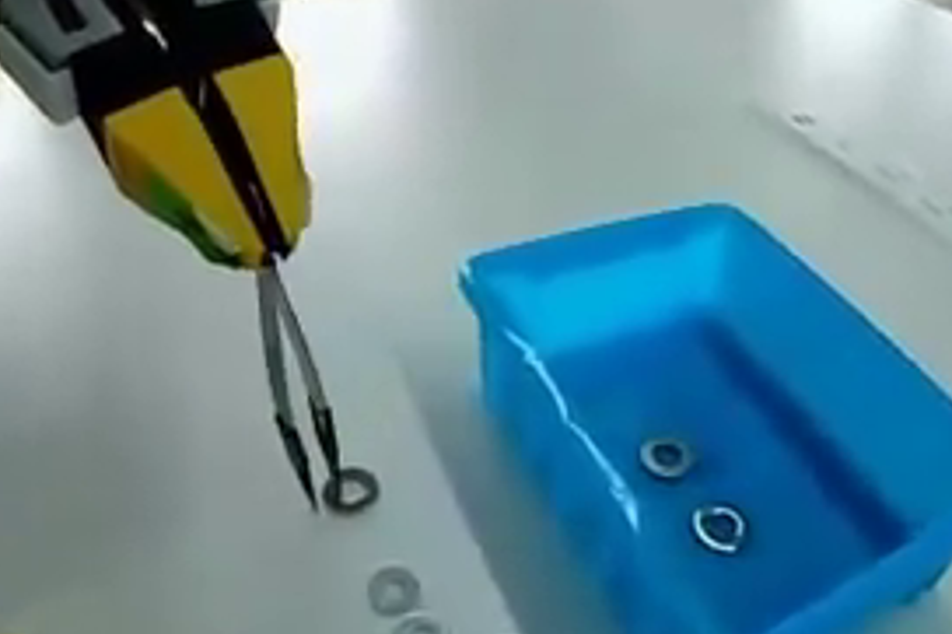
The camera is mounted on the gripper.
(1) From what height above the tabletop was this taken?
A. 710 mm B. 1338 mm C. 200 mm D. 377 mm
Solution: C. 200 mm
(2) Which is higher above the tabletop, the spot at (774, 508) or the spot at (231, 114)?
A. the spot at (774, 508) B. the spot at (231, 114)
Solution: B. the spot at (231, 114)
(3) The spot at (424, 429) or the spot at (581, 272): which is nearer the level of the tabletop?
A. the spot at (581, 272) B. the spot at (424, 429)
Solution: B. the spot at (424, 429)
